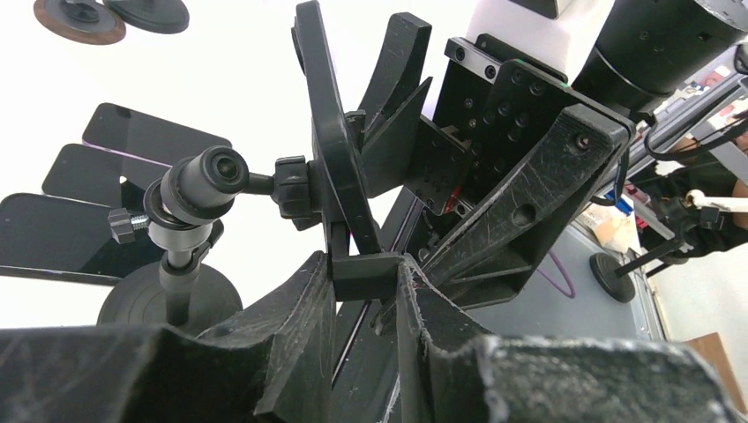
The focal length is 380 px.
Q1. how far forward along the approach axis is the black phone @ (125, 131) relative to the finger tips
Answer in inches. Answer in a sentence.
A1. The remaining forward travel before the fingers are even with the black phone @ (125, 131) is 10.0 inches.

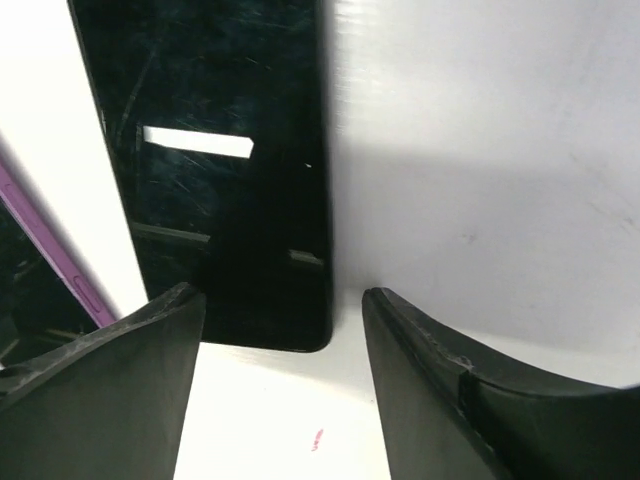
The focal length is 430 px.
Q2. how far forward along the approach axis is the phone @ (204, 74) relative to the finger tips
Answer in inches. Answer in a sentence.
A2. The remaining forward travel before the fingers are even with the phone @ (204, 74) is 1.3 inches.

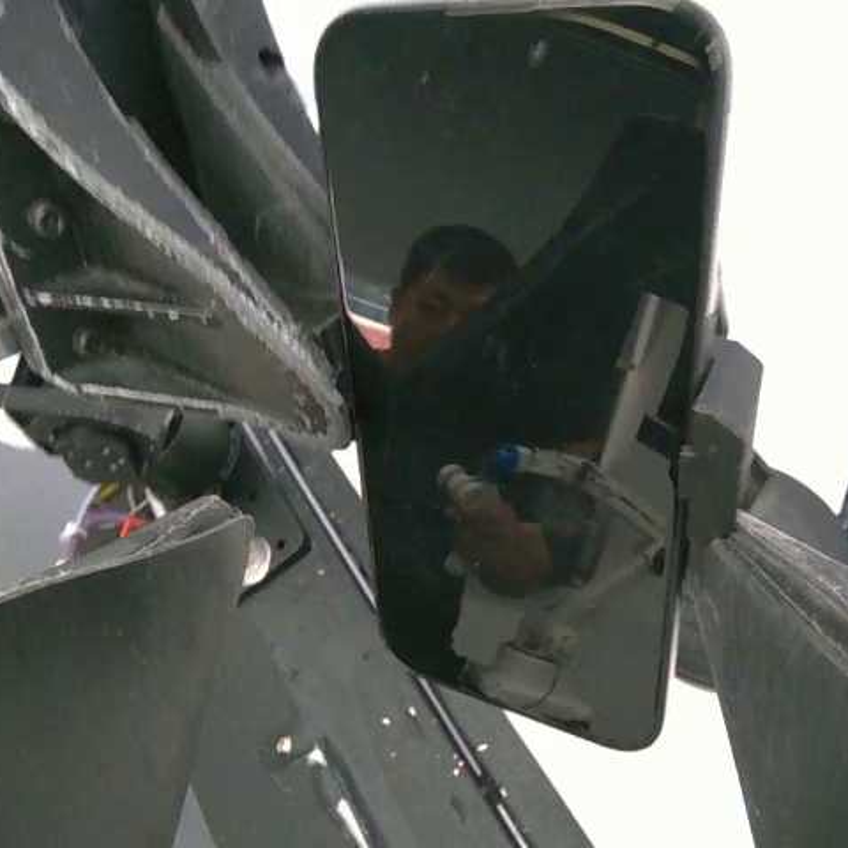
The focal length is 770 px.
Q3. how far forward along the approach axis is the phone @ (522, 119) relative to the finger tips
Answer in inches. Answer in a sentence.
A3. The remaining forward travel before the fingers are even with the phone @ (522, 119) is 1.2 inches.

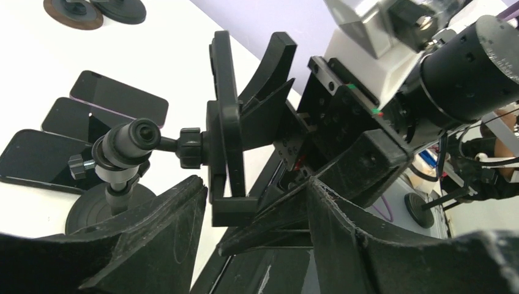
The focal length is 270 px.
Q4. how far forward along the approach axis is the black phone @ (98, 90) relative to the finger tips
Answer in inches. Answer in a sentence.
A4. The remaining forward travel before the fingers are even with the black phone @ (98, 90) is 10.6 inches.

